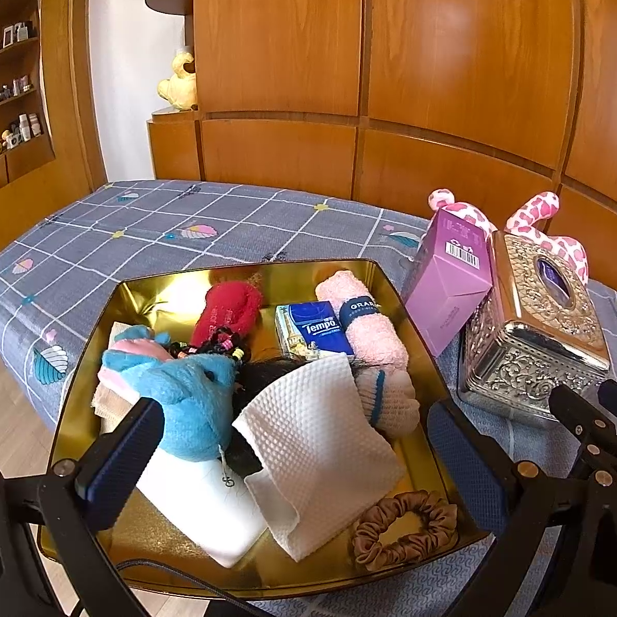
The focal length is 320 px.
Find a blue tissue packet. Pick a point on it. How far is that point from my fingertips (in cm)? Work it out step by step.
Where the fingertips would meet: at (294, 388), depth ≈ 13.1 cm
Blue tissue packet: at (311, 332), depth ≈ 26.3 cm
Ahead = object depth - fingertip depth = 26.3 - 13.1 = 13.2 cm
Right of the fingertips ≈ 1.4 cm
Down from the fingertips ≈ -1.3 cm
Straight-line distance = √(ahead² + right² + down²) = √(13.2² + 1.4² + (-1.3)²) = 13.3 cm
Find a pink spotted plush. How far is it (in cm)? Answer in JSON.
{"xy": [543, 206], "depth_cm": 29.9}
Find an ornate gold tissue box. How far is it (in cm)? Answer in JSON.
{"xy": [534, 336], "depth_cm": 17.1}
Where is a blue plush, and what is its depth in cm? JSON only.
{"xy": [193, 387], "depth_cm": 15.9}
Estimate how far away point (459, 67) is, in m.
0.355
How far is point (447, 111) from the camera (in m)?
0.415
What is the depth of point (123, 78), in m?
1.142
